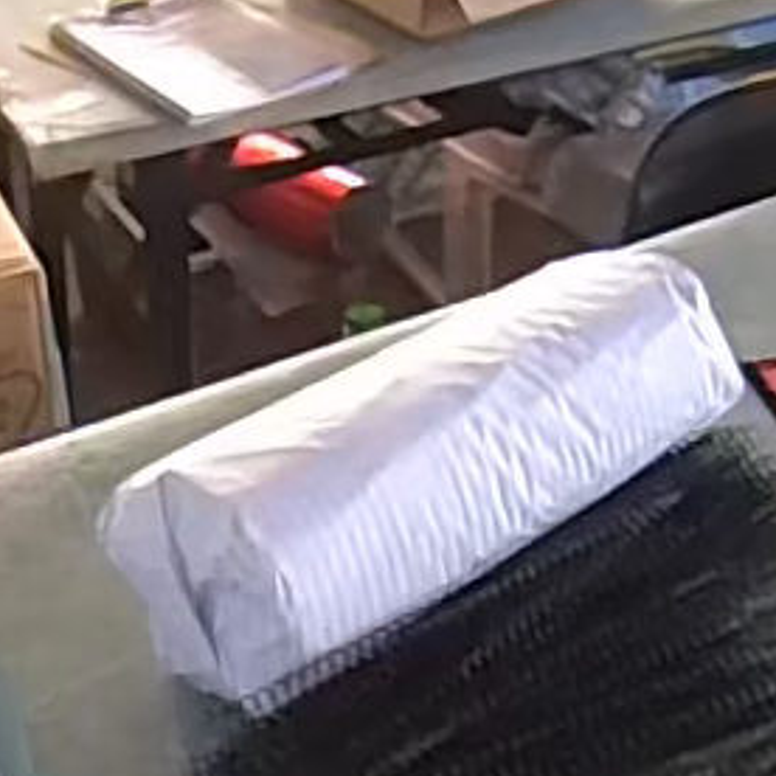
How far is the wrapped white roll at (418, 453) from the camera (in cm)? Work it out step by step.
Edge pixels: (146, 620), (719, 319)
True size: about 24.9 cm
Size in the image = sqrt((719 - 146)^2 + (620 - 319)^2) = 647 px
Focal length: about 1610 px
Distance from the camera = focal length * true size / size in the image = 1610 * 24.9 / 647 = 62.0 cm
